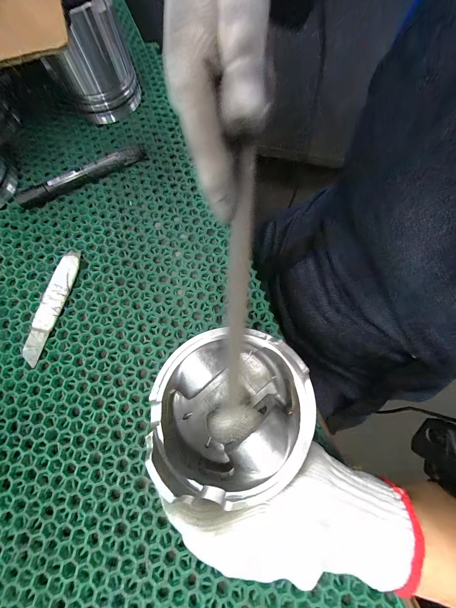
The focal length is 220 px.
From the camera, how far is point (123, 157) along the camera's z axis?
9.71 inches

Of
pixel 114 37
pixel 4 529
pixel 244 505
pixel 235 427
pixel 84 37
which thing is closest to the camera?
pixel 244 505

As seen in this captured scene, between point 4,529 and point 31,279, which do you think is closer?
point 4,529

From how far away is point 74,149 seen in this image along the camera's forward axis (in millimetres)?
265

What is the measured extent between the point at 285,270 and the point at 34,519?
0.367 meters

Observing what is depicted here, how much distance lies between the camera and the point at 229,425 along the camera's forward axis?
0.471ft

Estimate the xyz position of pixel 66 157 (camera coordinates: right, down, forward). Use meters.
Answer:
(-0.193, -0.175, 0.261)

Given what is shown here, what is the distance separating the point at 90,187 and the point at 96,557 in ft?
1.112

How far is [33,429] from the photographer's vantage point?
186 millimetres

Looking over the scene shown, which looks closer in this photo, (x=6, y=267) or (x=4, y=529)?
(x=4, y=529)

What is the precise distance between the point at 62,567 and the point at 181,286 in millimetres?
234

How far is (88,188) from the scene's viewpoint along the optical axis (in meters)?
0.250

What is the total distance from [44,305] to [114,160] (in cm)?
17.3

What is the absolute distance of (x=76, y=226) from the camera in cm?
23.8

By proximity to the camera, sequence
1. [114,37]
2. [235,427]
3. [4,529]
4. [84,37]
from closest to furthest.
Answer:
[235,427]
[4,529]
[84,37]
[114,37]

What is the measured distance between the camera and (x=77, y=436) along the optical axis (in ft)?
0.605

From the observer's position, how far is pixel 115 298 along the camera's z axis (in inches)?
8.65

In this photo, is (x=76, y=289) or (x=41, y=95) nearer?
(x=76, y=289)

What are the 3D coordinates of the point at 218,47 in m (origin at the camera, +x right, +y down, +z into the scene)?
(-0.005, -0.127, 0.108)

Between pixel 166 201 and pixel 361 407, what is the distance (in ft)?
1.278

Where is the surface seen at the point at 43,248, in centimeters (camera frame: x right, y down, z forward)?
(-19.5, -5.9, 23.0)

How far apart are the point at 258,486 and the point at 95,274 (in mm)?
226

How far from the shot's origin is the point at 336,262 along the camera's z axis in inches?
10.08
